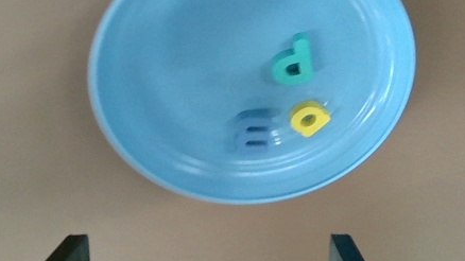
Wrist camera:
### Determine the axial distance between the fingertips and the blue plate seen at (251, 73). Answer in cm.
11.3

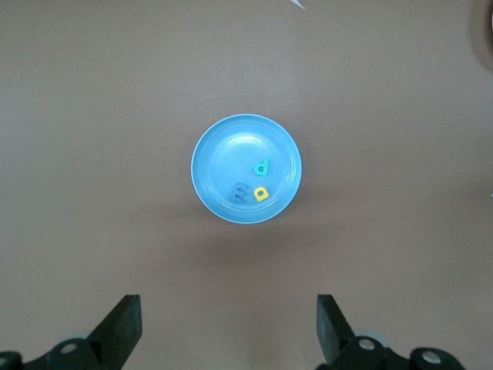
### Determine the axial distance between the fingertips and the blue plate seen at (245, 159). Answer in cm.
39.7

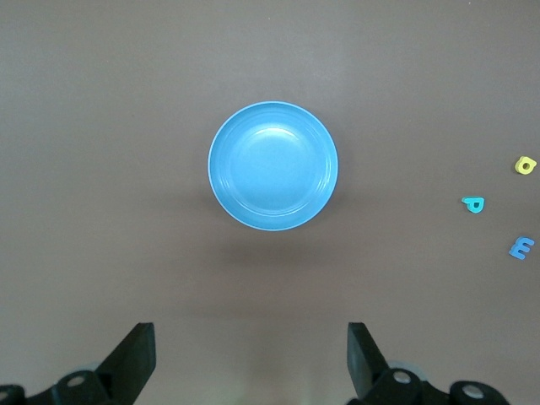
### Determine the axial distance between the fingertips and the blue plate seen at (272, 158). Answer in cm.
36.1

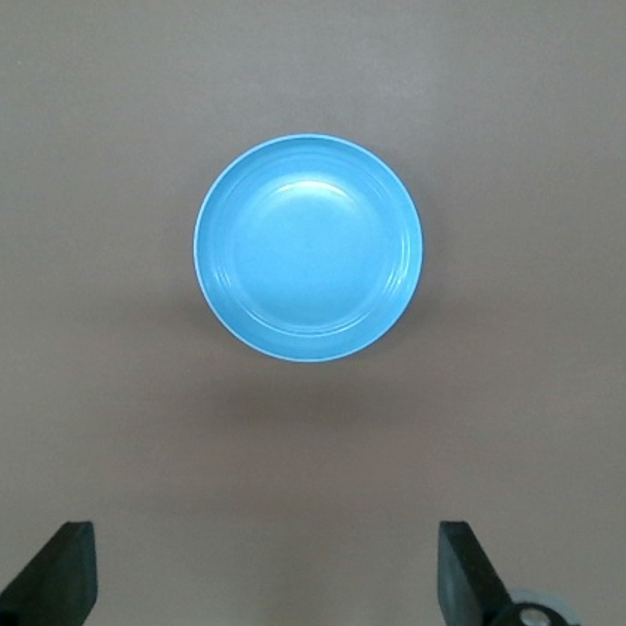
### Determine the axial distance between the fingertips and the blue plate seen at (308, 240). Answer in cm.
36.7

